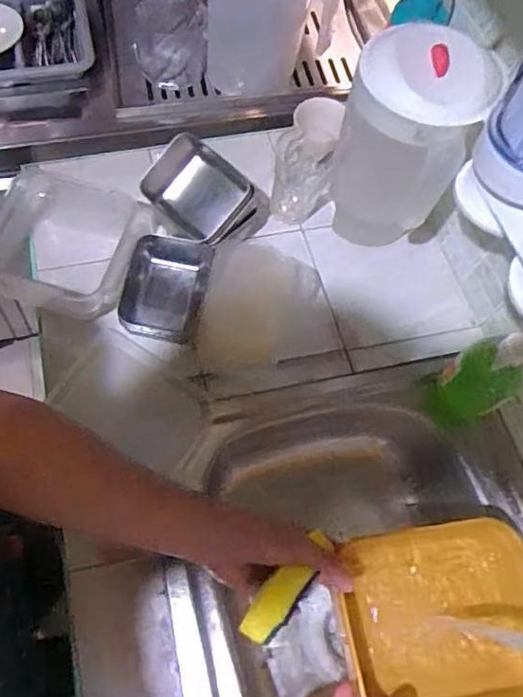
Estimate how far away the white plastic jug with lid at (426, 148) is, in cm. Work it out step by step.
Endpoints: (454, 29), (341, 237)
Real size ~ 31.4 cm
Size in the image = sqrt((454 - 341)**2 + (237 - 29)**2) = 237 px
Focal length ~ 590 px
Distance from the camera = focal length * real size / size in the image = 590 * 31.4 / 237 = 78.2 cm
